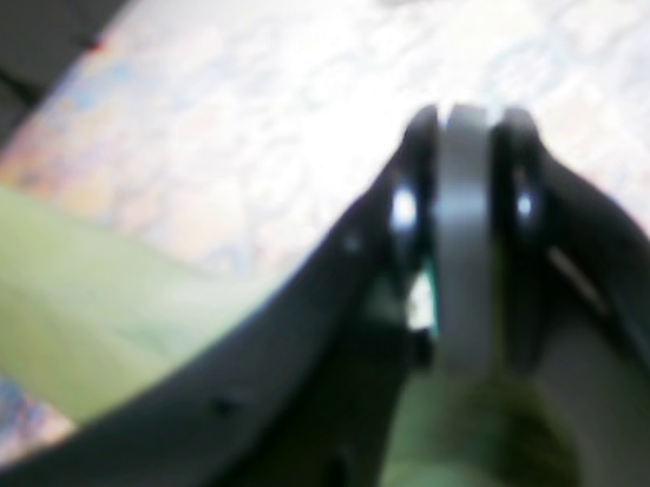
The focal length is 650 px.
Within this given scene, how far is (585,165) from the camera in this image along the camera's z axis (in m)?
0.48

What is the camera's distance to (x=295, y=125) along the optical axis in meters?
0.72

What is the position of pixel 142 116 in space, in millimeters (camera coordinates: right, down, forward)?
(-227, -168, 903)

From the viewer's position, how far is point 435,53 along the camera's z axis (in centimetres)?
65.4

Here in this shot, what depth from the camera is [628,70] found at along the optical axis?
1.655ft

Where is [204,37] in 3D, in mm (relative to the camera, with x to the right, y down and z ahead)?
(-160, -287, 931)

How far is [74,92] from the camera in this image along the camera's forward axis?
1.04 metres

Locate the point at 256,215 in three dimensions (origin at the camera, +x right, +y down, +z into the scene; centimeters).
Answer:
(-6.2, -3.0, 67.6)

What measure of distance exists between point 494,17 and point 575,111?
0.17 m

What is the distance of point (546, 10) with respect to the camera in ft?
1.96

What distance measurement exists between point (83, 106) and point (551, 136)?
2.349 feet

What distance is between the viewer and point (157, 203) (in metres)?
0.78

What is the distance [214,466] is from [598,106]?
52.3 cm

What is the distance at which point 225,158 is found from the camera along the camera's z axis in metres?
0.75

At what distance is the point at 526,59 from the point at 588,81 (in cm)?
7.5

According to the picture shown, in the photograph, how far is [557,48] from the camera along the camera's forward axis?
1.847 feet

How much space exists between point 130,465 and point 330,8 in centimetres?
80.9
